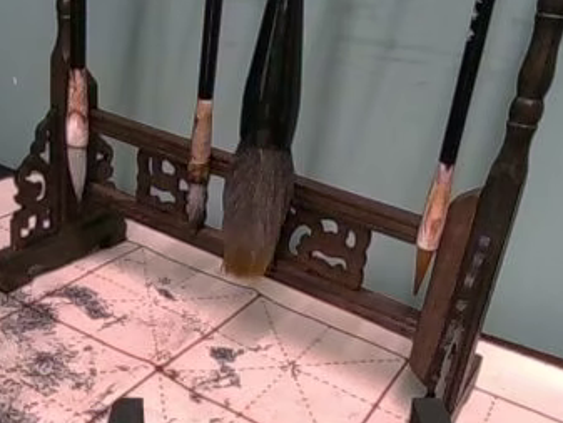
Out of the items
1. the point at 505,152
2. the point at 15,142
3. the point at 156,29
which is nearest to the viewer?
the point at 505,152

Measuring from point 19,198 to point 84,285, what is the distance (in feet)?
0.214

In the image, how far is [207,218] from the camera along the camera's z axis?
0.381 meters

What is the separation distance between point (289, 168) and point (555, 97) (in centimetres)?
15.6

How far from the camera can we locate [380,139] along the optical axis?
1.326ft

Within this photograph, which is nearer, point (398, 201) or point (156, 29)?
point (398, 201)

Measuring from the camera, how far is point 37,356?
329 mm

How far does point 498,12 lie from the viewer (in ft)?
1.162

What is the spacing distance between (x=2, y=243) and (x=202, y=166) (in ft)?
0.605

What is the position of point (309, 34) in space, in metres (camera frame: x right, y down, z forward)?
(0.017, -0.109, 0.405)

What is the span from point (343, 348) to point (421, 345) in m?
0.084

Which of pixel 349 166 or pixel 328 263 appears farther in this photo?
pixel 349 166

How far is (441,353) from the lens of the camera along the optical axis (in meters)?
0.276

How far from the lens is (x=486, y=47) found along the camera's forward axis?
362mm

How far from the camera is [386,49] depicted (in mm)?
386

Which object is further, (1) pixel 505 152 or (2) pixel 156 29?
(2) pixel 156 29

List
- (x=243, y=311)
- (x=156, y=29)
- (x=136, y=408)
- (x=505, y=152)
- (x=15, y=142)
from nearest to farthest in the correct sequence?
(x=136, y=408) → (x=505, y=152) → (x=243, y=311) → (x=156, y=29) → (x=15, y=142)

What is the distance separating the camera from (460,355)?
0.919 ft

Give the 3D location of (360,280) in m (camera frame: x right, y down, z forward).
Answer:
(0.037, 0.032, 0.312)

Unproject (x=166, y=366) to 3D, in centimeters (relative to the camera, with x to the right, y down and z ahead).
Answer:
(-5.9, 8.0, 33.6)

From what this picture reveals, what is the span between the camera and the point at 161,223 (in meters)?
0.361

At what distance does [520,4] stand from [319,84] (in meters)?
0.122

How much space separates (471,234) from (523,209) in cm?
12.3
